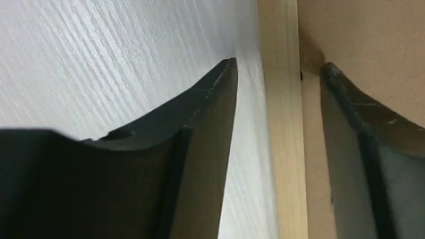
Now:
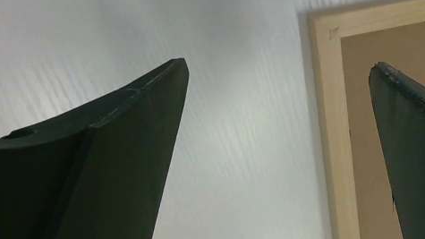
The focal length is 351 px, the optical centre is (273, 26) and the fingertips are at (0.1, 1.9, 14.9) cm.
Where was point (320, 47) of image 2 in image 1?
out of view
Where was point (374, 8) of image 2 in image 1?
out of view
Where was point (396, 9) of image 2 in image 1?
out of view
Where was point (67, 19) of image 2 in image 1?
out of view
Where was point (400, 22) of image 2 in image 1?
out of view
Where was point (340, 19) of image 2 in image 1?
out of view
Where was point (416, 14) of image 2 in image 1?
out of view
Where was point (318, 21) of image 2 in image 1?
out of view
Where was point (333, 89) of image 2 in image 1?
[275, 8]
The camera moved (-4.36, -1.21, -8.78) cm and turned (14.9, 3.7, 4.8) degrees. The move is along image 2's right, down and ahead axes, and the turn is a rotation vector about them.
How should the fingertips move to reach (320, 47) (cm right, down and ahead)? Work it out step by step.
In image 1: out of view, so can't triangulate
Estimated depth ≈ 21.0 cm
Right of the camera = (x − centre x) × depth / focal length = (320 − 273) × 21.0 / 351 = 2.8 cm
Down from the camera = (y − centre y) × depth / focal length = (47 − 26) × 21.0 / 351 = 1.3 cm
Offset = (right, down, depth) − fingertips = (2.8, 1.3, 21.0) − (0.1, 1.9, 14.9) = (2.7, -0.6, 6.1) cm
Is that point where the fingertips would close? no
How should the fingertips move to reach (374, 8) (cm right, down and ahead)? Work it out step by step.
In image 1: out of view, so can't triangulate
Estimated depth ≈ 21.5 cm
Right of the camera = (x − centre x) × depth / focal length = (374 − 273) × 21.5 / 351 = 6.2 cm
Down from the camera = (y − centre y) × depth / focal length = (8 − 26) × 21.5 / 351 = -1.1 cm
Offset = (right, down, depth) − fingertips = (6.2, -1.1, 21.5) − (0.1, 1.9, 14.9) = (6.1, -3.0, 6.6) cm
Is that point where the fingertips would close? no
